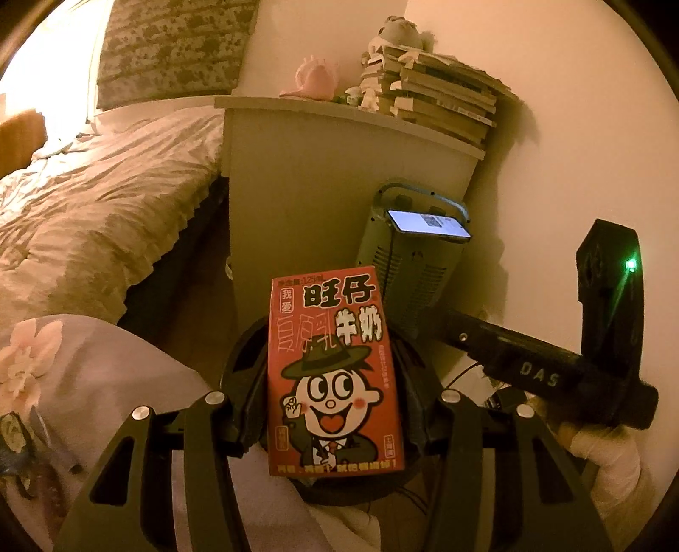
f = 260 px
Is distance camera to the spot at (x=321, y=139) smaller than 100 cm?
yes
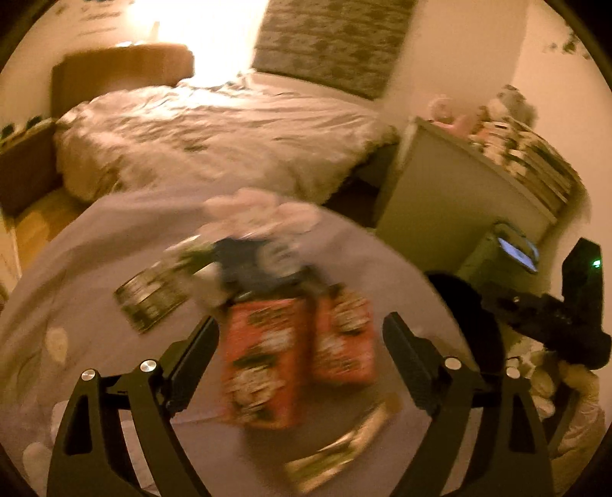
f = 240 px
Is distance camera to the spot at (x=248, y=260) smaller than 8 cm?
no
